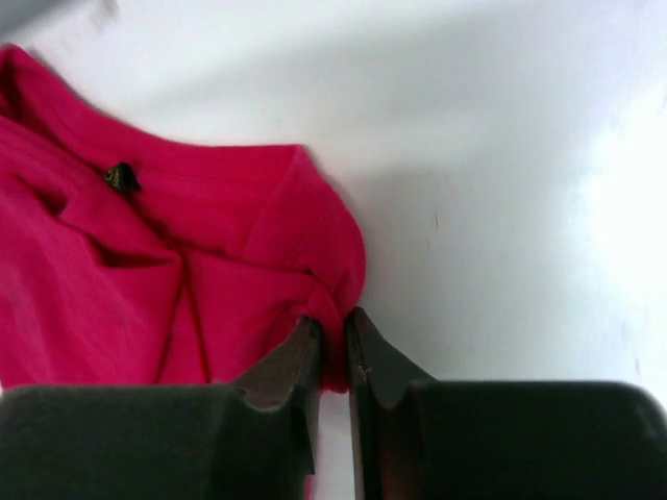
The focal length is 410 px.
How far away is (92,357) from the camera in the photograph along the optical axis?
17.7 cm

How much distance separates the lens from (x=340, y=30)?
0.447 ft

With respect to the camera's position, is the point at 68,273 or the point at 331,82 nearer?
the point at 331,82

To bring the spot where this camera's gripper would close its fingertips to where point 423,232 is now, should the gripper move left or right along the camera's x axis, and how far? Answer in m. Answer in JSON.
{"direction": "right", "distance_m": 0.032}

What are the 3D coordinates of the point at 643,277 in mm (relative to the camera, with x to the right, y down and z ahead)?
(91, 6, 120)

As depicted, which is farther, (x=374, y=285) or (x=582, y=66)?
(x=374, y=285)

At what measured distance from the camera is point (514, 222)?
129mm

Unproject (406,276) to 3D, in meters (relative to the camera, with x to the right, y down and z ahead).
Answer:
(0.025, 0.007, 0.147)

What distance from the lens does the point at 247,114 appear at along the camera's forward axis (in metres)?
0.15

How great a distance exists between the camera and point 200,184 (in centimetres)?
16.2

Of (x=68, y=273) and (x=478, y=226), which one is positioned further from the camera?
(x=68, y=273)

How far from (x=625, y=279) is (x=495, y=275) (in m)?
0.04

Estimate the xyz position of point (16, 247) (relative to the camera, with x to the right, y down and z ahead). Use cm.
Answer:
(-14.3, -0.5, 18.3)

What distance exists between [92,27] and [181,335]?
0.446 feet

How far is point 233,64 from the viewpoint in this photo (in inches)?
6.01

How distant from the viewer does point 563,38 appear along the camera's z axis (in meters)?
0.11

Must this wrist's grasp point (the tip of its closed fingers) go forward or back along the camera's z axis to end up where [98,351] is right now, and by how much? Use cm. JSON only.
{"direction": "forward", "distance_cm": 2.6}

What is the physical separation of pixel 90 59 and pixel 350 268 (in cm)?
14.7

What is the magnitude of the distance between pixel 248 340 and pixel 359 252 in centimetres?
5.4

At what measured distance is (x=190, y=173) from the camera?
164 mm

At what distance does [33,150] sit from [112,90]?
4.2 cm

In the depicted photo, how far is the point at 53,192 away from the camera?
177 mm

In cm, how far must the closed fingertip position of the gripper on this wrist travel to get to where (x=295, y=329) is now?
2.8

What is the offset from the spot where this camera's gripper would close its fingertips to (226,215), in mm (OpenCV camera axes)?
(-40, -40, 10)

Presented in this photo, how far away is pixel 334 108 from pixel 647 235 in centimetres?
10.5
